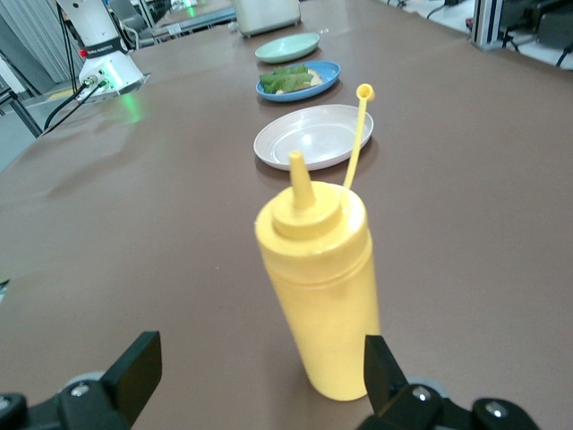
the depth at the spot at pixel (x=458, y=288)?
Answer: Close to 31.5 cm.
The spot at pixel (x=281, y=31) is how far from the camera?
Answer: It's about 130.0 cm away.
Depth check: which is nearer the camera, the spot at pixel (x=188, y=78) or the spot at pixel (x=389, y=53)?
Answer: The spot at pixel (x=389, y=53) is the nearer one.
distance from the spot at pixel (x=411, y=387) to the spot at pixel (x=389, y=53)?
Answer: About 88.9 cm apart.
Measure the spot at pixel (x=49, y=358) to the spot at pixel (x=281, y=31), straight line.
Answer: They're about 128.3 cm apart.
